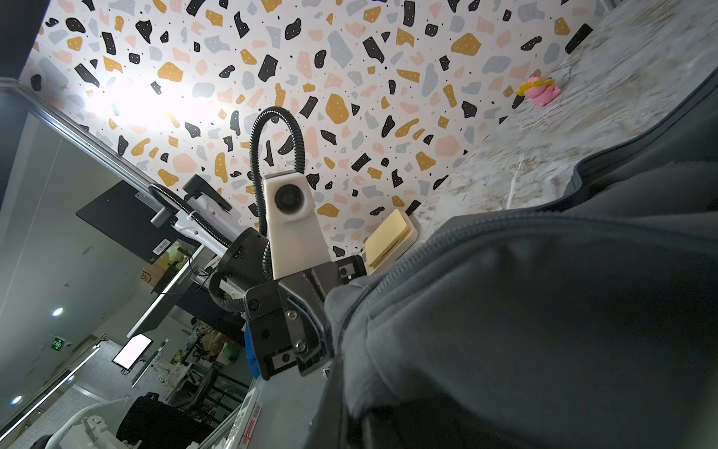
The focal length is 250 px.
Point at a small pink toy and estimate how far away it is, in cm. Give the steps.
Position in the image: (539, 89)
Opposite edges: (528, 79), (548, 103)
Span in pixels = √((548 − 528)² + (103 − 79)²) = 31 px
Real span ≈ 5.8 cm
Depth = focal length × real span / span in pixels = 250 × 5.8 / 31 = 46.8 cm
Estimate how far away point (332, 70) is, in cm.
60.3
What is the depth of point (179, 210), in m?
0.360
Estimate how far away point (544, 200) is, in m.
0.333
